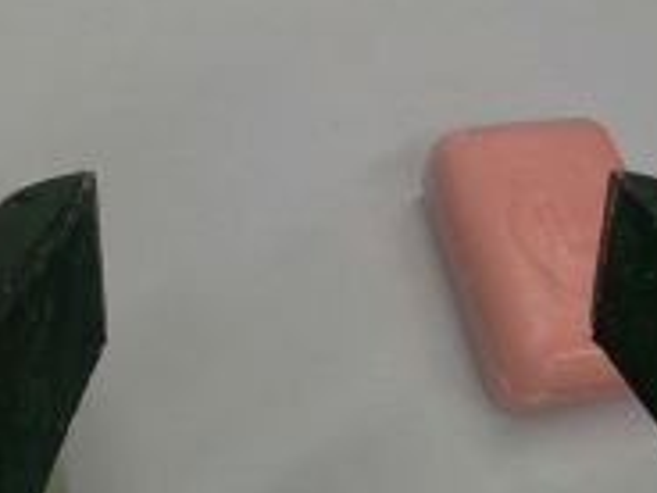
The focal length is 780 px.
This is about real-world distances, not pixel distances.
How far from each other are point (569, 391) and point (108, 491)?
0.113 meters

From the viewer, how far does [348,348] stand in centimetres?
21.3

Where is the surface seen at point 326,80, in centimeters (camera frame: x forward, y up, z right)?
(26.3, 5.7, -0.1)

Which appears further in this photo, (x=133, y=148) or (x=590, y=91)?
(x=590, y=91)

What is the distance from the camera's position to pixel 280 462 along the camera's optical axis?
7.72 inches

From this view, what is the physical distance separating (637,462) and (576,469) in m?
0.016

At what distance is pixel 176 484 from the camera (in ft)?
0.625

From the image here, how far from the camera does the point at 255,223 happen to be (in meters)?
0.231

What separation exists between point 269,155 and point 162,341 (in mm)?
70

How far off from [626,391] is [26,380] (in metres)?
0.162

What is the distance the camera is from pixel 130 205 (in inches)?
9.04

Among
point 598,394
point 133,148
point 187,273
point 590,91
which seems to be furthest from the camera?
point 590,91

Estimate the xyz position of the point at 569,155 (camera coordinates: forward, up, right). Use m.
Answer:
(0.218, 0.026, 0.066)

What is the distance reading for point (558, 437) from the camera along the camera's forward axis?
0.679 ft

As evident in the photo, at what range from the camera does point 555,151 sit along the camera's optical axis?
0.219 metres

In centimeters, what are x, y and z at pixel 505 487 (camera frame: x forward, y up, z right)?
(19.9, -5.9, 4.3)

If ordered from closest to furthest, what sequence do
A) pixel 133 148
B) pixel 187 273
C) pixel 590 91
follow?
pixel 187 273 < pixel 133 148 < pixel 590 91

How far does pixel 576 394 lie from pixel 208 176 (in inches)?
4.71

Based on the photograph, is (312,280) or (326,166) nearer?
(312,280)

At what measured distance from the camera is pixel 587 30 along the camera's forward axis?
28.7cm

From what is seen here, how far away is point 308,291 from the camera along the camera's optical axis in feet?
0.725

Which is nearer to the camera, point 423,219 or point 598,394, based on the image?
point 598,394

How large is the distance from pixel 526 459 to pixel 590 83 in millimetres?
137
